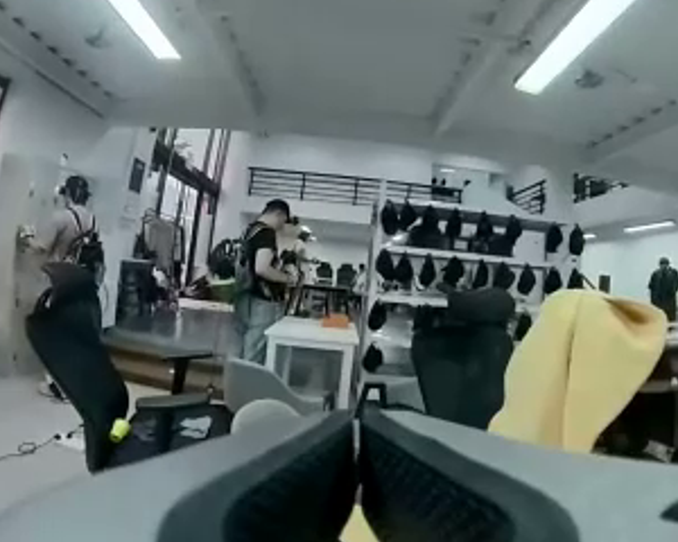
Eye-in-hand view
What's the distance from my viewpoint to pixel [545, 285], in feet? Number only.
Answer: 9.5
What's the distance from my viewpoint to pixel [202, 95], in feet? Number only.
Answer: 10.6
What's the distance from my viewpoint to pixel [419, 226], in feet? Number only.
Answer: 9.5
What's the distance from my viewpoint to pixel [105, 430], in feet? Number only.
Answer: 3.7
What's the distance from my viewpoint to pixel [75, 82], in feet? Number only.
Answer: 9.1
